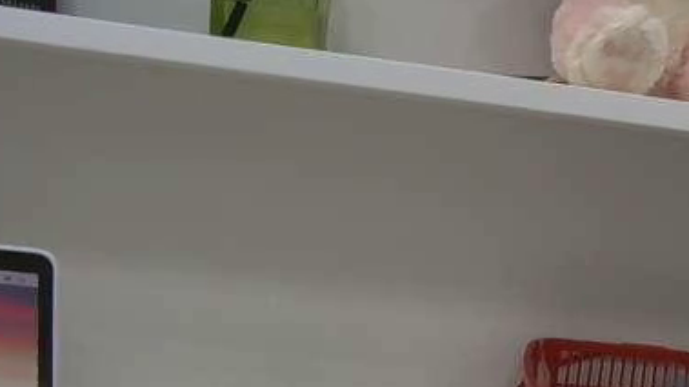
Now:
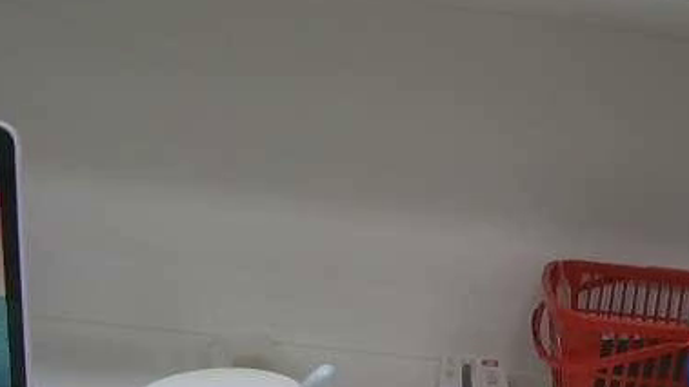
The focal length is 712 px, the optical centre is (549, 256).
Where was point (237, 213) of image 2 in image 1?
[237, 295]
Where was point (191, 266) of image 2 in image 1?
[193, 344]
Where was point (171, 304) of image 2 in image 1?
[173, 380]
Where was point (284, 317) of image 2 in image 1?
out of view
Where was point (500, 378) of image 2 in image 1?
out of view
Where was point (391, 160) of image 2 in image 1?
[383, 246]
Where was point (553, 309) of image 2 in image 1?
out of view
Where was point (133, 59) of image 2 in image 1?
[144, 154]
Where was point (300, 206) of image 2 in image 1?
[298, 288]
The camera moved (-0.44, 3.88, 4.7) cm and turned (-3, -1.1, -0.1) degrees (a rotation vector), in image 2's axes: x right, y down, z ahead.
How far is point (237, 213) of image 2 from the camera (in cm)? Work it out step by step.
In image 1: (237, 295)
Lens distortion: small
Corrected for the turn = (237, 295) rotated by (3, 1.1, 0.1) degrees = (254, 257)
Disparity in y = 257 - 213 = 44 px
Pixels from centre = 257 - 256 = 1 px
Depth = (focal length * move down - pixels from centre * move ahead) / disparity = (712 * 3.88 - 1 * 4.7) / 44 = (2762.56 - 4.7) / 44 = 2757.86 / 44 = 62.7 cm
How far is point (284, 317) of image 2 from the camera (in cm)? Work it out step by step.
In image 1: out of view, so can't triangulate
Estimated depth ~ 64.2 cm
